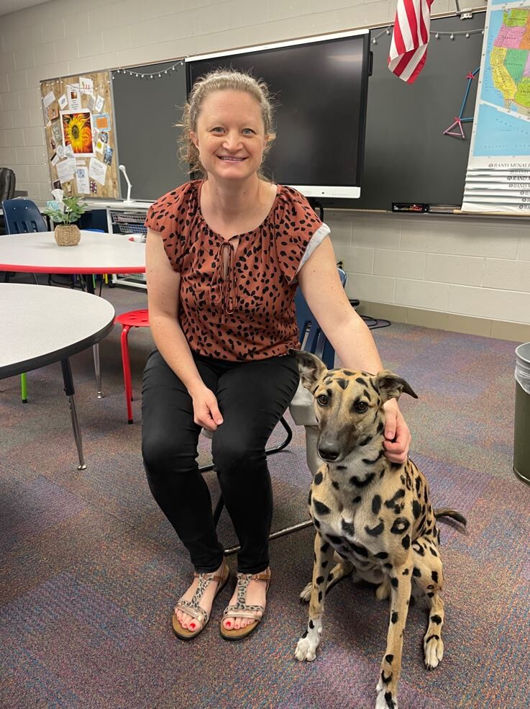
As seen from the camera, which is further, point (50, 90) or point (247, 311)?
point (50, 90)

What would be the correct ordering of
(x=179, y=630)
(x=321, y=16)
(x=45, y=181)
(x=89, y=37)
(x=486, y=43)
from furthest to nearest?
(x=45, y=181), (x=89, y=37), (x=321, y=16), (x=486, y=43), (x=179, y=630)

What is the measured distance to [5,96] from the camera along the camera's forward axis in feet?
21.0

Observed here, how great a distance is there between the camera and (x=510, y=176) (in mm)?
3295

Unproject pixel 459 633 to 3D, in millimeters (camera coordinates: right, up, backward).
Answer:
(496, -710, -1321)

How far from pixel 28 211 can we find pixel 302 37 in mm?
2508

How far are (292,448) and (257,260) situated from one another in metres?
1.12

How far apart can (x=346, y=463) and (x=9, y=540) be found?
123cm

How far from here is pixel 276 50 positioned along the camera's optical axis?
12.2 ft

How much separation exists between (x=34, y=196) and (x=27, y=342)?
6060 millimetres

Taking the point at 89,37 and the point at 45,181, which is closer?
the point at 89,37

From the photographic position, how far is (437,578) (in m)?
1.24

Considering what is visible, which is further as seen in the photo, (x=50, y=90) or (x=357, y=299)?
(x=50, y=90)

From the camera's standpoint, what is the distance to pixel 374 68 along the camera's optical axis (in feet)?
12.0

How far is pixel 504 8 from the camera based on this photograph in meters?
3.09

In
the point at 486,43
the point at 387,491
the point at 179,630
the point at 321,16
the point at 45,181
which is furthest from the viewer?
the point at 45,181

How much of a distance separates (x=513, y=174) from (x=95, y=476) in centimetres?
303

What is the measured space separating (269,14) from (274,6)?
2.7 inches

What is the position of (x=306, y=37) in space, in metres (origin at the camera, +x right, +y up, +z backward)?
(0.30, 2.30, -3.76)

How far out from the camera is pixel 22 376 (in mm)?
2748

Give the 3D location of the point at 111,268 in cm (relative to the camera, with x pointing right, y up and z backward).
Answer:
(-68, 38, -228)

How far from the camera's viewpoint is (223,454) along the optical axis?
1.23 meters

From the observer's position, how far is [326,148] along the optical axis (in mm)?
3670
